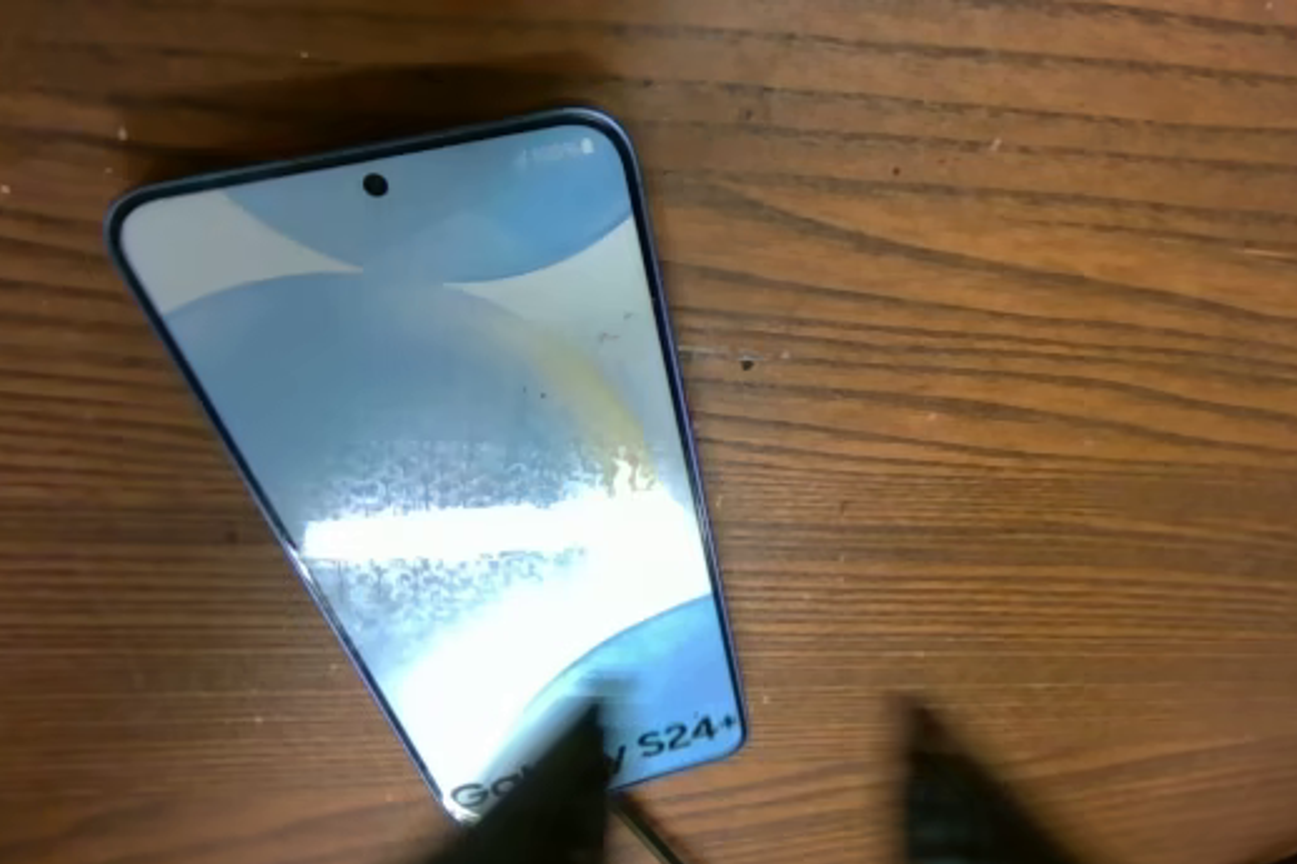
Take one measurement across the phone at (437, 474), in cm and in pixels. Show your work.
Physical span ≈ 7.6 cm
Edges: (263, 511), (687, 423)
Span in the image = sqrt((687 - 263)^2 + (511 - 423)^2) = 433 px
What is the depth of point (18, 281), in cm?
12.5
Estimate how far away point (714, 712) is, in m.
0.20
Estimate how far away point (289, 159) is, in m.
0.12
